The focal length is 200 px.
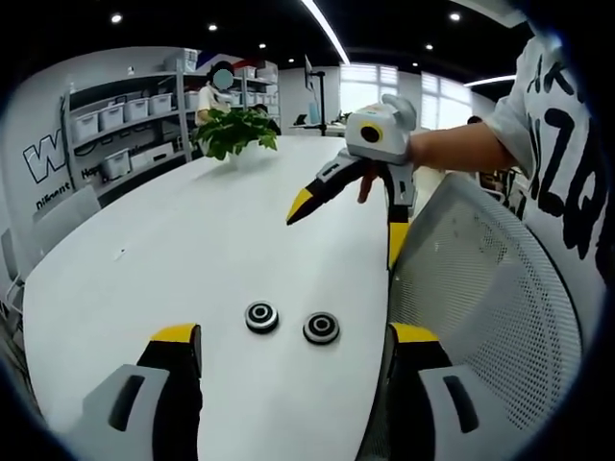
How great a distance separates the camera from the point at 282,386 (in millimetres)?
173

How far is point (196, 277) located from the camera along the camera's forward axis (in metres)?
0.31

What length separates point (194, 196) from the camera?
60.6 centimetres

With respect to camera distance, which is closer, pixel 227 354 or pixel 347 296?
pixel 227 354

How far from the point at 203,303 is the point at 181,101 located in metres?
2.48

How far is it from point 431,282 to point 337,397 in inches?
7.40

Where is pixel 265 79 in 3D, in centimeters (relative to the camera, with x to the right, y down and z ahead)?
(-75.4, -304.2, 308.6)

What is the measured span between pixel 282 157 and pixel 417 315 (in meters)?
0.94

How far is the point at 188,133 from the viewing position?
85.48 inches

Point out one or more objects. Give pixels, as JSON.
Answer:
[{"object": "mesh chair", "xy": [481, 288]}]

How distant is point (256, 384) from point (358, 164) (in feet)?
0.95

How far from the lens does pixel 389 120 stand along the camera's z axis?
0.17 metres

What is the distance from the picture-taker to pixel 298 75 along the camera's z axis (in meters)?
3.99

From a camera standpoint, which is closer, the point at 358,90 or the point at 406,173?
the point at 406,173

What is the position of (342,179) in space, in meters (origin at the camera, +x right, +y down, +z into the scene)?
(0.048, -0.070, 0.248)

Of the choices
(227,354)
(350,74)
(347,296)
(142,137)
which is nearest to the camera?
(227,354)

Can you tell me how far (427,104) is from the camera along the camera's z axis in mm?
3649

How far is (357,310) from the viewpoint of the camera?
25.6 cm
